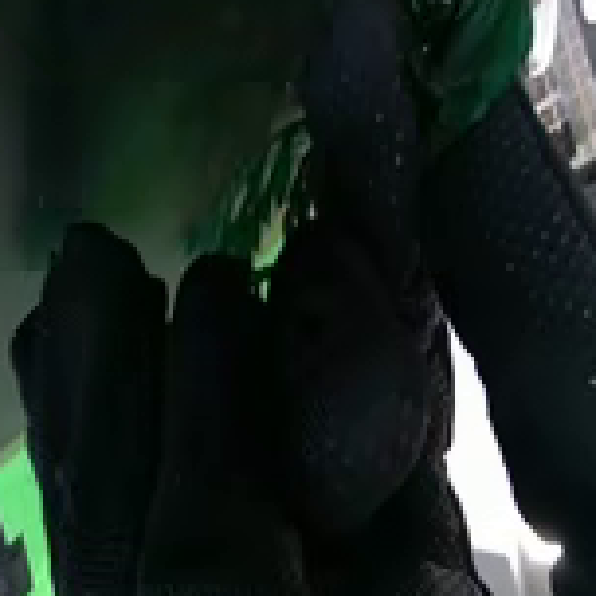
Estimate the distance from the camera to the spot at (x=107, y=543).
76 mm, roughly.
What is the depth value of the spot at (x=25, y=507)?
Around 1078 mm.
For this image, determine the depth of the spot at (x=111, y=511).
About 76 mm.
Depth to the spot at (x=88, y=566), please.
Somewhere near 75 mm.
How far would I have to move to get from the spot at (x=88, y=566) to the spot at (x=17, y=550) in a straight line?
Around 400 mm.
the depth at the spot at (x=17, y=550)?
393 mm.
